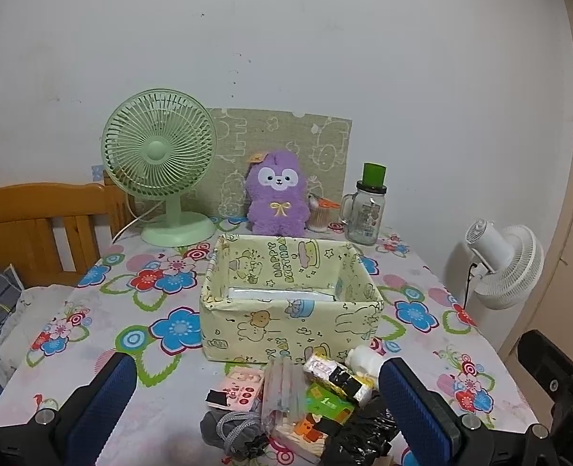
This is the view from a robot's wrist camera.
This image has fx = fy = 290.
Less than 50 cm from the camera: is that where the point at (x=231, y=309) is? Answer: Yep
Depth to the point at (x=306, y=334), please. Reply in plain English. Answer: The point at (x=306, y=334) has a depth from the camera of 30.8 cm.
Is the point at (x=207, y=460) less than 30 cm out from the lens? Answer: Yep
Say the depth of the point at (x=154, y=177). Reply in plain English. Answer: The point at (x=154, y=177) lies at roughly 49.0 cm from the camera.
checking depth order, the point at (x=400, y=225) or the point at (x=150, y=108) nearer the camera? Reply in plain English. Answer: The point at (x=400, y=225) and the point at (x=150, y=108) differ in depth, and the closer of them is the point at (x=150, y=108).
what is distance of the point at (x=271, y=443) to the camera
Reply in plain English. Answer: The point at (x=271, y=443) sits 22.7 cm from the camera.
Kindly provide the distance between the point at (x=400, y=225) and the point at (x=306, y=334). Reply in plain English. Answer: The direct distance between the point at (x=400, y=225) and the point at (x=306, y=334) works out to 64.9 cm.
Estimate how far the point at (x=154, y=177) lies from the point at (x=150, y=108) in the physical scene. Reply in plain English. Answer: Measured in 3D, the distance from the point at (x=150, y=108) to the point at (x=154, y=177) is 12.9 cm.
